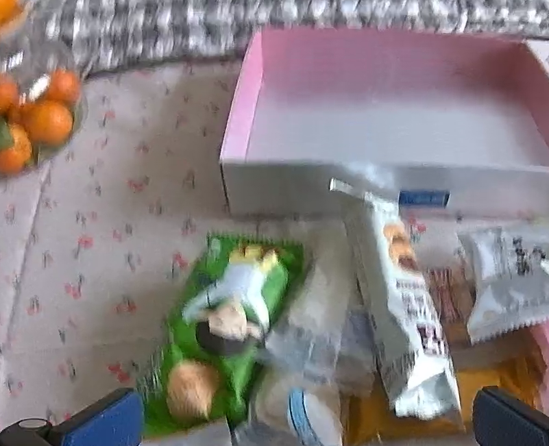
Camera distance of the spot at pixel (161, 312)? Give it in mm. 288 mm
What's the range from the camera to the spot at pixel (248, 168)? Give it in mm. 301 mm
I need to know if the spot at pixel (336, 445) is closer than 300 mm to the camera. yep
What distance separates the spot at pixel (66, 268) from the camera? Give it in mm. 320 mm
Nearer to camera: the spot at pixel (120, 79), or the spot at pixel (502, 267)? the spot at pixel (502, 267)
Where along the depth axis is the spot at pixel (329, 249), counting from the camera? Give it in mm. 271 mm
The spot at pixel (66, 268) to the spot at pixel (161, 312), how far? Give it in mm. 83 mm
